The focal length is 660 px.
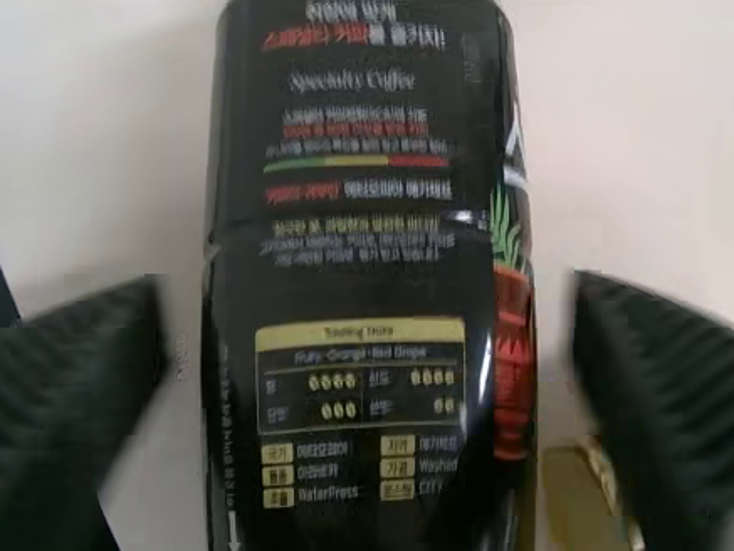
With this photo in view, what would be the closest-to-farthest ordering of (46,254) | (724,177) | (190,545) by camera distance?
(190,545)
(46,254)
(724,177)

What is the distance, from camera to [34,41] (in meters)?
0.21

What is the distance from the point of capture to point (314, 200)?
9.5 cm

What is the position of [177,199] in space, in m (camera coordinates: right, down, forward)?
(-0.055, -0.022, 0.196)

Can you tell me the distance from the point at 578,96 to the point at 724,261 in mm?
73

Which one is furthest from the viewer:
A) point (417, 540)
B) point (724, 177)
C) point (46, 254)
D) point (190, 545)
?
point (724, 177)

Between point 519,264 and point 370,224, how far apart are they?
2.5cm

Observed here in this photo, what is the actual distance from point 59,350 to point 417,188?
59 millimetres

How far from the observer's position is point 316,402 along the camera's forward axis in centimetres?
8.9

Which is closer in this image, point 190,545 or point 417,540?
point 417,540

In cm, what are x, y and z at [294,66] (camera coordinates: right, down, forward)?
(-1.1, -3.1, 10.1)

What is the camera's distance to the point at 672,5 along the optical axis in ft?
0.78

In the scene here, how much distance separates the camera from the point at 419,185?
0.10m

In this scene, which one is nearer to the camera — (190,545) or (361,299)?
(361,299)

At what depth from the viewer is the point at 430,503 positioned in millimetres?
87

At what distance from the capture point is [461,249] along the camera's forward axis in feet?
0.31

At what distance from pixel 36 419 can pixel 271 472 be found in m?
0.03

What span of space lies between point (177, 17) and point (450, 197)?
0.16 meters

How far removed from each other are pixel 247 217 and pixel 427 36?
0.131 feet

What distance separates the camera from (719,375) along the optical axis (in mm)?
86

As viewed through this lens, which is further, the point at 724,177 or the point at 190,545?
the point at 724,177

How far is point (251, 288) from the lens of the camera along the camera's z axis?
9.4 cm

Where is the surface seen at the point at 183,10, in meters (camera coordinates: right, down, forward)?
(-0.058, -0.084, 0.217)
